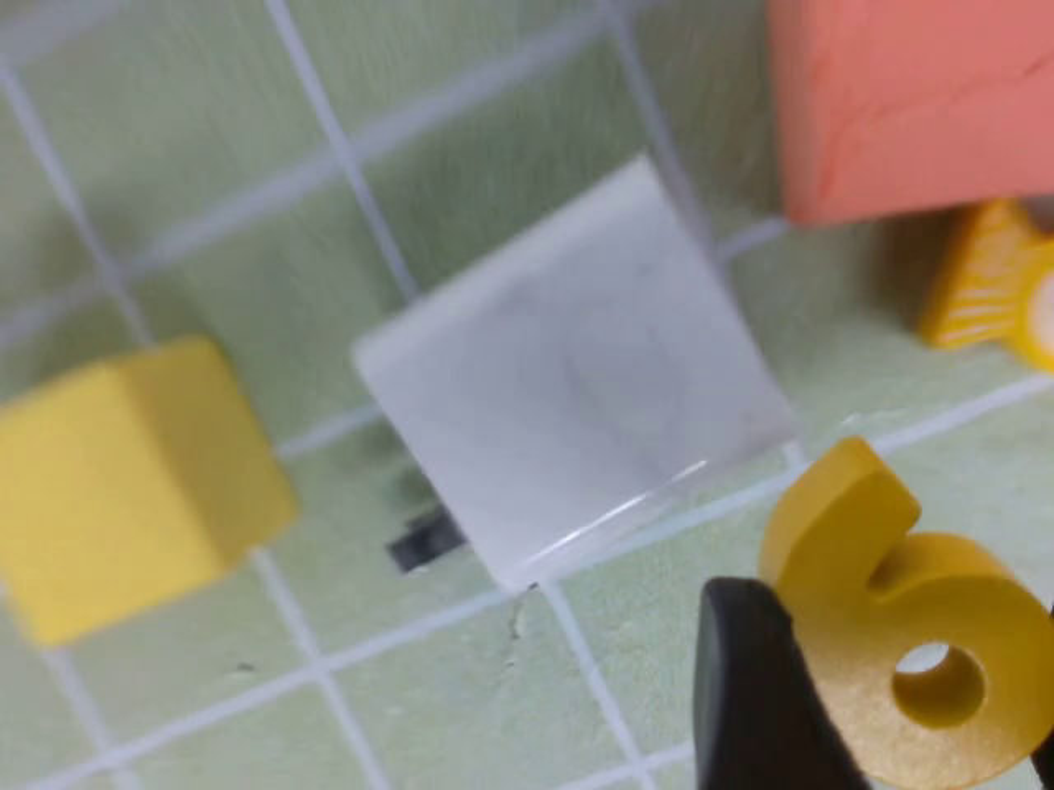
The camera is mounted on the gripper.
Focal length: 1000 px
What's the depth of the white translucent block in this frame (centimetres)?
14.1
Is the yellow cube or the green gridded table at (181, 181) the nearer one?
yellow cube
How far is the desk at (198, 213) from me, looking through this camera (centimetres)?
17.4
Estimate the white translucent block's real width, not how big it looks in the image. (Unit: centimetres)
5.0
Estimate, in the real 3D scene, the distance from the green gridded table to the yellow cube at (124, 484). (Unit: centimetres)
5.5
